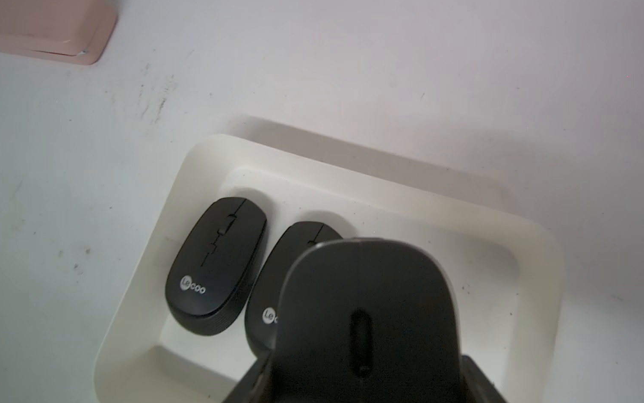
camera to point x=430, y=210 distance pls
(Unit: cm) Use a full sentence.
Point x=430, y=210 is at a depth of 20.9 centimetres.
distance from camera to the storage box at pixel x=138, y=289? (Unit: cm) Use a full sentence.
The depth of the storage box at pixel x=138, y=289 is 22.9 centimetres.
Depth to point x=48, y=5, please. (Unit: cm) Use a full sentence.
In camera coordinates, point x=48, y=5 has a depth of 34.1 centimetres.
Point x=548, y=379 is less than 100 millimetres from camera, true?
no
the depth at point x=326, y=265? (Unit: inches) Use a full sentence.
Point x=326, y=265 lies at roughly 3.3 inches from the camera.
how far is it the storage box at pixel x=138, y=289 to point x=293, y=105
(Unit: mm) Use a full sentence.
The storage box at pixel x=138, y=289 and point x=293, y=105 sit about 184 millimetres from each other.
